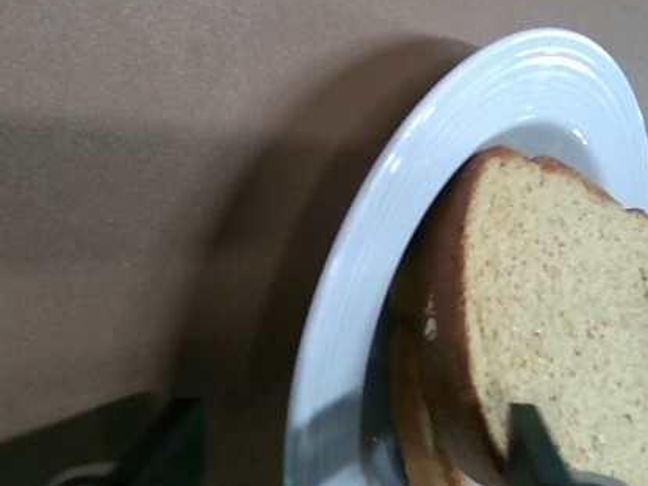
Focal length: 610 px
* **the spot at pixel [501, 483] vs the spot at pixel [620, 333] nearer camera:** The spot at pixel [501, 483]
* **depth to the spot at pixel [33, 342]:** 0.138 metres
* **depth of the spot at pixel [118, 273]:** 0.147 metres
